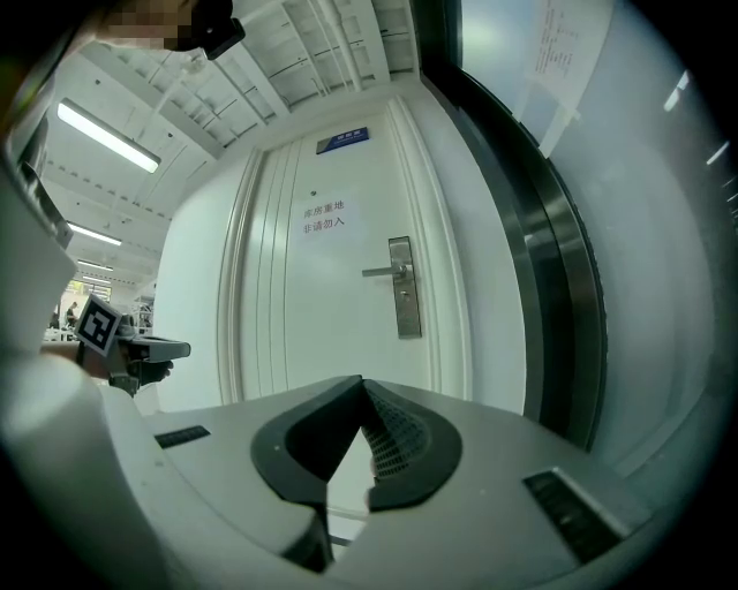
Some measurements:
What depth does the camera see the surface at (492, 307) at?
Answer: Roughly 452mm from the viewpoint.
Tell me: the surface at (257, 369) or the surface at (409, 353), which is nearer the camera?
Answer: The surface at (409, 353).
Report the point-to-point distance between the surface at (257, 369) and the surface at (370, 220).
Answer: It comes to 765mm.
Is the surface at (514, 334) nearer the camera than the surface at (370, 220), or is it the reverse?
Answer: That's the surface at (514, 334).
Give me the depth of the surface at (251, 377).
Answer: Maybe 630mm.
